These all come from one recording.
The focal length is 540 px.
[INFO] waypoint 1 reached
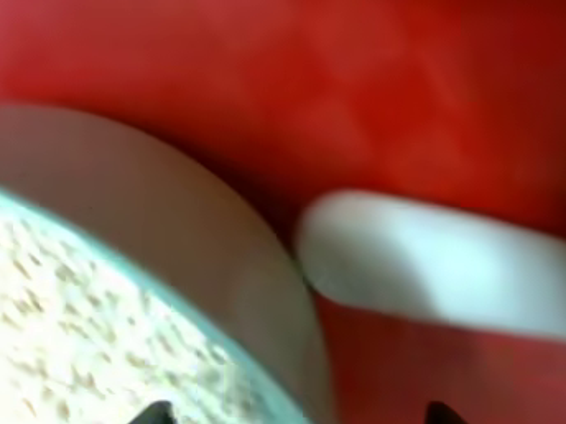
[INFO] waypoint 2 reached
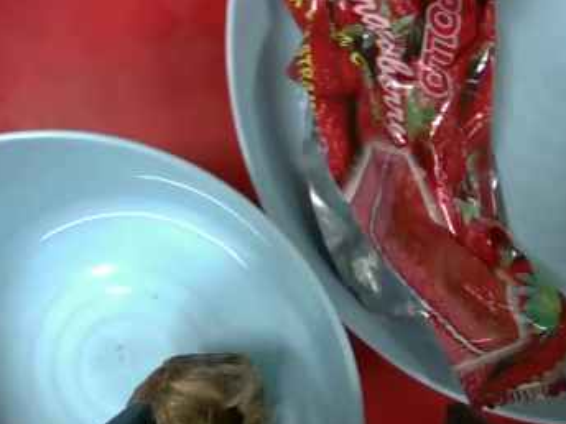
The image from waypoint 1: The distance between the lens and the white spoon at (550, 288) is 90 mm.
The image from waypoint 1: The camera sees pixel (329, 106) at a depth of 90 mm.
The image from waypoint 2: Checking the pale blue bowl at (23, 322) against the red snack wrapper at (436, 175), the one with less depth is the red snack wrapper.
